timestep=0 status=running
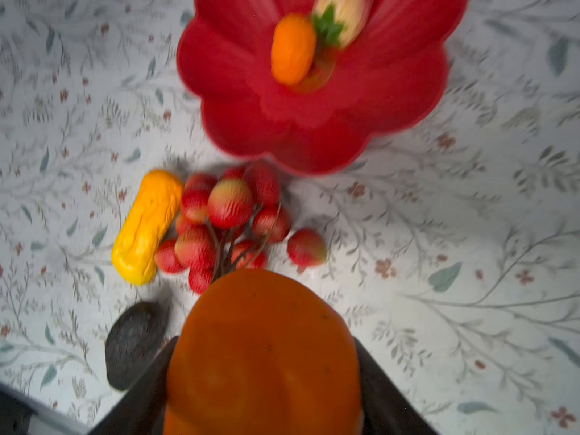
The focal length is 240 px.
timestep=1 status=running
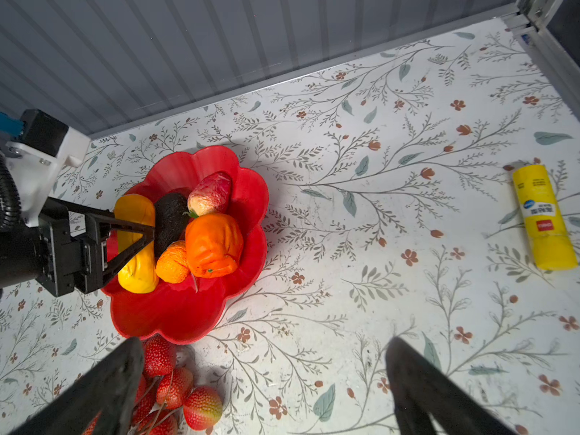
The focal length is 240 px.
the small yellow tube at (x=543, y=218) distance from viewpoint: 257 millimetres
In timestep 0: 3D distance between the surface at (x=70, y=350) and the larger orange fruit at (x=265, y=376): 362 millimetres
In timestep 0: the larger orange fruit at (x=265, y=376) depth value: 68 millimetres
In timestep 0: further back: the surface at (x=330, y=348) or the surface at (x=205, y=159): the surface at (x=205, y=159)
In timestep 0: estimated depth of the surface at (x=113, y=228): 285 millimetres
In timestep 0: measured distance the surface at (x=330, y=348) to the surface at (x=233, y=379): 30 millimetres
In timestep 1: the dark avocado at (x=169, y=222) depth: 323 millimetres
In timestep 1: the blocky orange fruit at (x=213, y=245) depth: 267 millimetres
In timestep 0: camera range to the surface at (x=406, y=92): 222 millimetres
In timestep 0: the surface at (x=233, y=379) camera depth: 66 millimetres
